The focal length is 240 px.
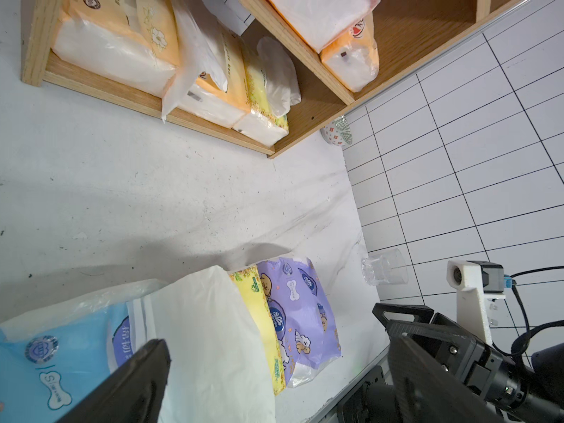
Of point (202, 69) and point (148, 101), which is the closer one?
point (202, 69)

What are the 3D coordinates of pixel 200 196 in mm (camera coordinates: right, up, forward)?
(-103, 18, 293)

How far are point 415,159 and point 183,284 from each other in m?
0.760

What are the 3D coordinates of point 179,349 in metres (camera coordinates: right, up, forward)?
(-0.072, -0.090, 0.162)

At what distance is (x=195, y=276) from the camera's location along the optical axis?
0.588ft

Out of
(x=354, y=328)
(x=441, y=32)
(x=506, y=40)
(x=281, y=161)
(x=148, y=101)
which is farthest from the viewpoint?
(x=506, y=40)

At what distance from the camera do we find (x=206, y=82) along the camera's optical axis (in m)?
0.252

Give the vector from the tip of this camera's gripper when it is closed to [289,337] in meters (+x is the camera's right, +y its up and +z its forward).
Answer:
(0.012, -0.078, 0.163)

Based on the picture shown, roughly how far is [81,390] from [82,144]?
18.2cm

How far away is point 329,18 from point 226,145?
203mm

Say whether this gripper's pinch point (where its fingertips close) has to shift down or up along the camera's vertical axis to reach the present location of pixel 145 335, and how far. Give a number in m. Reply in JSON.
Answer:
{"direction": "down", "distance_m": 0.032}

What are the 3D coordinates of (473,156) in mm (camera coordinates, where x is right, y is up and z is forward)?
(499, 135, 651)

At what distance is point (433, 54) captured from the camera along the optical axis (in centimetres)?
28.7

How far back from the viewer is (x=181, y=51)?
9.10 inches

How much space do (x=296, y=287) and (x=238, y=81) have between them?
0.252 meters

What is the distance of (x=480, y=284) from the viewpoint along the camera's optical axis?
0.273m

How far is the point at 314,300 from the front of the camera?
1.006ft

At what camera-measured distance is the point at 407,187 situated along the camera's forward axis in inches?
29.19

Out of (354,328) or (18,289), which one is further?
(354,328)

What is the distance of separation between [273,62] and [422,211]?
58.2 centimetres

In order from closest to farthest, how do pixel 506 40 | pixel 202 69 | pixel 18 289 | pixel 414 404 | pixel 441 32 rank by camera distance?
pixel 414 404
pixel 18 289
pixel 202 69
pixel 441 32
pixel 506 40

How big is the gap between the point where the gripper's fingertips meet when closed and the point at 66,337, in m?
0.137

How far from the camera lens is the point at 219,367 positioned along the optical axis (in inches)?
6.45

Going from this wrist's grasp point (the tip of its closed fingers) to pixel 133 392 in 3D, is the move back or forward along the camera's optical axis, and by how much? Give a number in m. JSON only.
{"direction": "back", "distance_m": 0.021}

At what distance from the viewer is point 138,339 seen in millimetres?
161

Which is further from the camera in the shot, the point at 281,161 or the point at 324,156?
the point at 324,156

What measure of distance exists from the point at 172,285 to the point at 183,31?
22.4 cm
